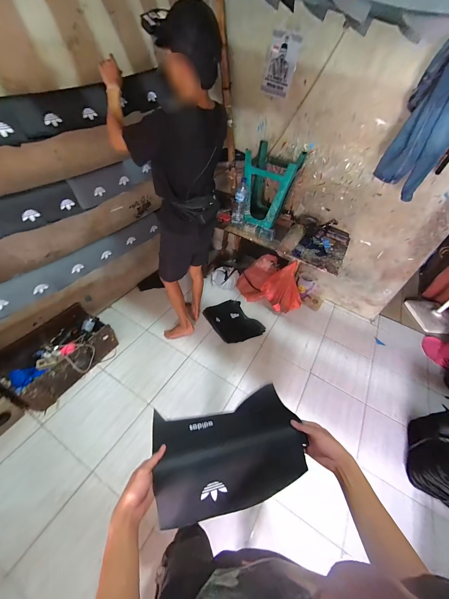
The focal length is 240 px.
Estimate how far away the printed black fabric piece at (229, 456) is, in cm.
58.4
